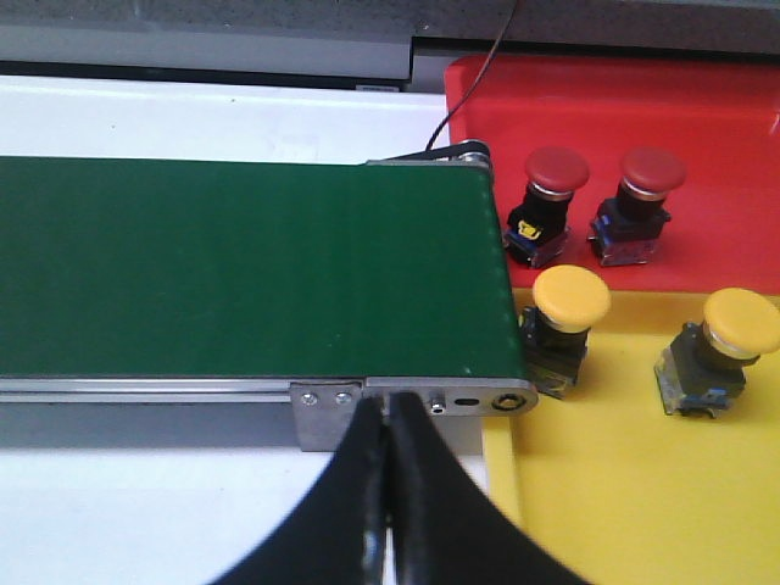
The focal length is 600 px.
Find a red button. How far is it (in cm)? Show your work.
Position in the image: (556, 170)
Opposite edges: (525, 169), (588, 169)
Size in pixels = 588 - 525 = 63 px
True size ~ 3.6 cm
Depth = focal length * true size / size in pixels = 600 * 3.6 / 63 = 34.3 cm
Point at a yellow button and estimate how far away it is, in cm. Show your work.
Position in the image: (573, 297)
Opposite edges: (548, 268), (594, 322)
Size in pixels = sqrt((594 - 548)**2 + (322 - 268)**2) = 71 px
True size ~ 3.5 cm
Depth = focal length * true size / size in pixels = 600 * 3.5 / 71 = 29.6 cm
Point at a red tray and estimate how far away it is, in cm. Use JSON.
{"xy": [600, 106], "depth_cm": 52.7}
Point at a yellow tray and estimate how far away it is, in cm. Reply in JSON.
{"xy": [638, 494], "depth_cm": 31.1}
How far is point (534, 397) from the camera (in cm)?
27.8
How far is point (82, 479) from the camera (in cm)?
30.9
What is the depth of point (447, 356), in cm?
28.0
